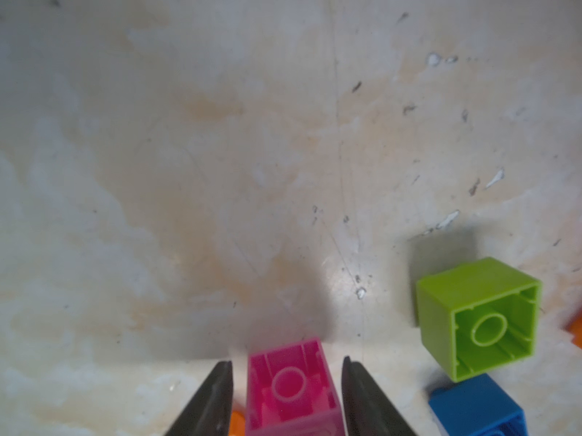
Give me the depth of the spot at pixel x=6, y=309.
(A) 16 centimeters
(B) 8 centimeters
B
How far does the camera sit from the lime square plastic brick at pixel x=480, y=317?
(A) 4 centimeters
(B) 8 centimeters
B
Tell me the distance from the viewpoint to the pink square plastic brick at pixel x=289, y=388.
(A) 41 centimeters
(B) 87 centimeters
(C) 9 centimeters
(D) 19 centimeters
C
Say the depth of the spot at pixel x=229, y=17. In cm, please. A rough figure will do.
7 centimeters
